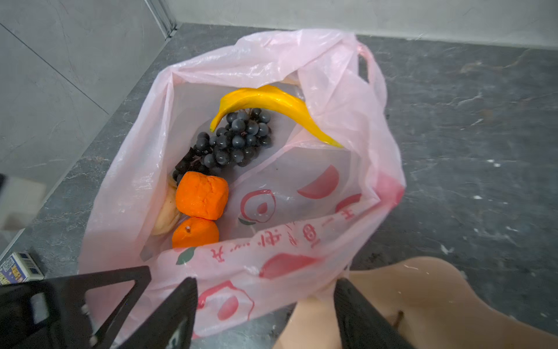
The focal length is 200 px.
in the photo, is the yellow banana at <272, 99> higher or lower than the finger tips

higher

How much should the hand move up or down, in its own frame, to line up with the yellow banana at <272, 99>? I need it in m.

0.056 m up

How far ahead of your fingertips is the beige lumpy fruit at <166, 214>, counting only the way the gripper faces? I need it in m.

0.135 m

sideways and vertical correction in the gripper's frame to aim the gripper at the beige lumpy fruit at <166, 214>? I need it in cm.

12.2 cm left and 6.3 cm down

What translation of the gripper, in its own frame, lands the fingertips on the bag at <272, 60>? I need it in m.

0.008 m right, 0.095 m up and 0.156 m forward

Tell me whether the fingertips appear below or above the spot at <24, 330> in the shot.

above

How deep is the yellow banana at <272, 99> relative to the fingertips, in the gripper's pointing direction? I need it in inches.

7.6 in

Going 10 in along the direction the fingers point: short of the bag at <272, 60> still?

no

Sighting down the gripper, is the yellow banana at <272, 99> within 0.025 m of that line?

no

